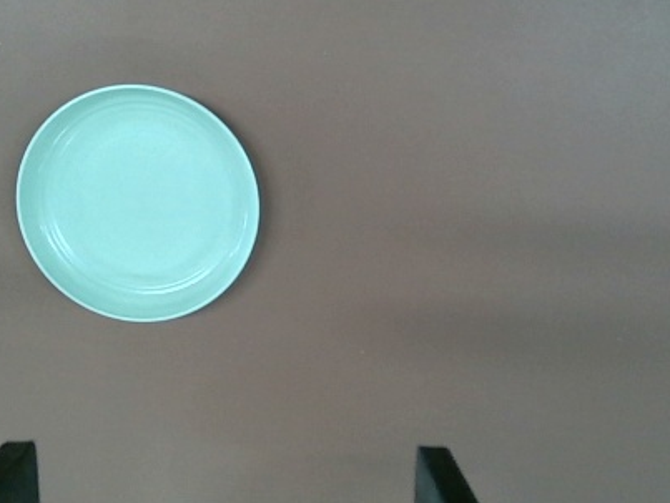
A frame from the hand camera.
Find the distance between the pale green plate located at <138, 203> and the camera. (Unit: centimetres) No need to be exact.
53 centimetres.
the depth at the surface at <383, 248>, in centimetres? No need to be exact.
56 centimetres.
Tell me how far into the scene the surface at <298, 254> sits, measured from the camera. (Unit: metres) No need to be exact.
0.56 metres.
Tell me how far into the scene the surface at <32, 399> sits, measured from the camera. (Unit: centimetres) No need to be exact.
58 centimetres.
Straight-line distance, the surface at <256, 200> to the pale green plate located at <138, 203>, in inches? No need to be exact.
4 inches.
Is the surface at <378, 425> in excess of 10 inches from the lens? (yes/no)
Yes.
